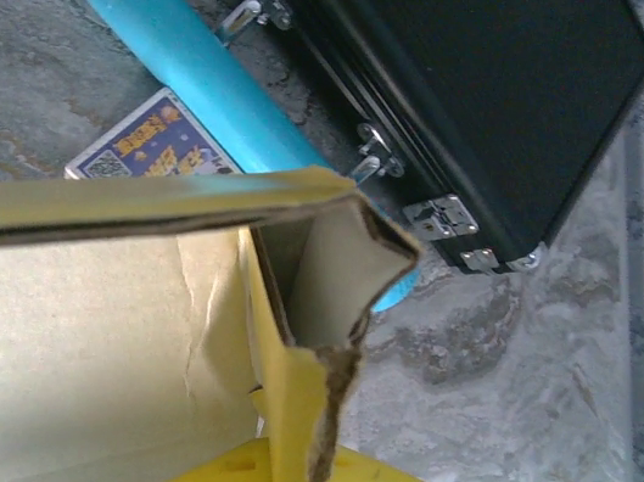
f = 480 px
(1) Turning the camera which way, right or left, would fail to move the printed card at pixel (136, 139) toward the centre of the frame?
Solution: right
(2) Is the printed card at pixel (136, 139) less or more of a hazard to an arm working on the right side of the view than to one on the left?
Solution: less
